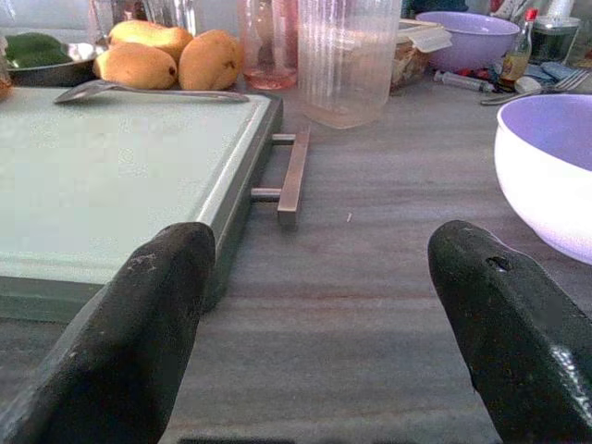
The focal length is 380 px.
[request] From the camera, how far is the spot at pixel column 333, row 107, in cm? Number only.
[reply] 34.4
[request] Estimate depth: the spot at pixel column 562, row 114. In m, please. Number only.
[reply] 0.238
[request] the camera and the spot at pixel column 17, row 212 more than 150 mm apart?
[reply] yep
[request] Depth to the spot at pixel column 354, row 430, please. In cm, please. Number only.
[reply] 12.8
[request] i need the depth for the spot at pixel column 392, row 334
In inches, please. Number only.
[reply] 6.3
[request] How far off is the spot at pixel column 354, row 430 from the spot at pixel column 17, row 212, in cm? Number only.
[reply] 19.8
